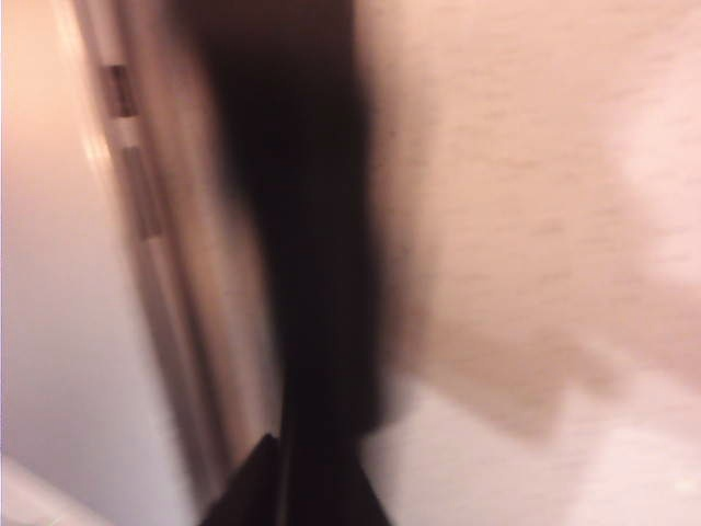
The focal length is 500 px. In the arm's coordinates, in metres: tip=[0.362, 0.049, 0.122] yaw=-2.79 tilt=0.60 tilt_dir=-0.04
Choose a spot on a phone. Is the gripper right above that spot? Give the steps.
Phone: at (312, 241)
Spot straight below the gripper: (380, 390)
Offset right in the picture ≈ -0.019 m
Offset up in the picture ≈ 0.033 m
Picture right, in the arm's axes = (cos(yaw), sin(yaw)) = (cos(-2.79), sin(-2.79)) = (-0.939, -0.344)
Picture up, in the arm's axes = (-sin(yaw), cos(yaw)) = (0.344, -0.939)
Move = offset right * picture right + offset up * picture up = -0.019 * (-0.939, -0.344) + 0.033 * (0.344, -0.939) = (0.029, -0.024) m
Goal = tip + move = (0.362, 0.049) + (0.029, -0.024) = (0.391, 0.025) m
Distance to move = sqrt(0.029^2 + (-0.024)^2) = 0.038 m
Lined up (within 0.02 m)? 0.038 >= 0.02, so no
